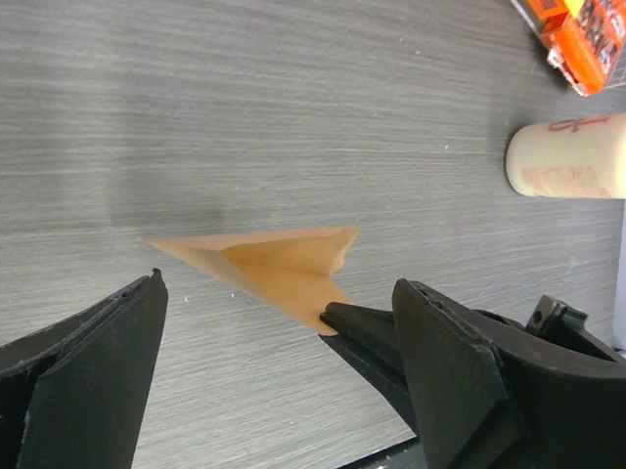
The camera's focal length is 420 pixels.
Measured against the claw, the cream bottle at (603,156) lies right.
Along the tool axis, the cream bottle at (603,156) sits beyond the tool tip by 21cm.
